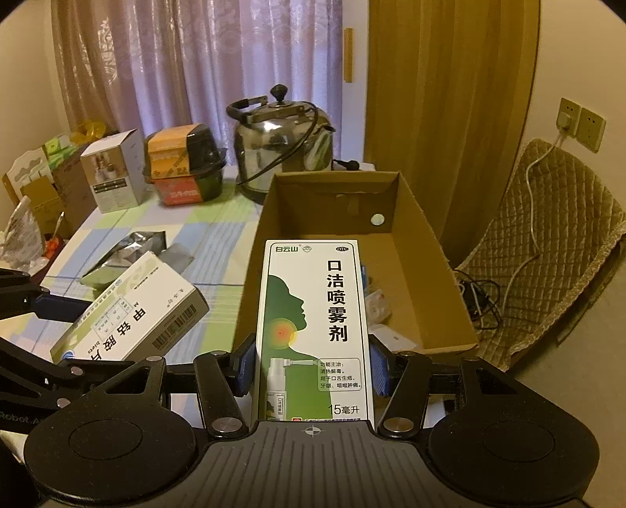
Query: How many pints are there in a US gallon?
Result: There are 8 pints in a US gallon.
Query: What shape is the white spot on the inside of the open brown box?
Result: Round, like a small oval
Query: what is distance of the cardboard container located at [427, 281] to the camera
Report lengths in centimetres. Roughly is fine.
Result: The depth at the cardboard container located at [427, 281] is 35 centimeters.
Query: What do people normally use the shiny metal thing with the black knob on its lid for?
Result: It's a kettle, normally used for boiling water.
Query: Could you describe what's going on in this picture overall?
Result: A black gripper is holding an upright white and green box with Chinese writing on it, in front of an open brown cardboard box. Behind it is a table with a checked cloth, holding a metal kettle and various packages. There are pale curtains at the back and a quilted, tan-coloured cover on the right.
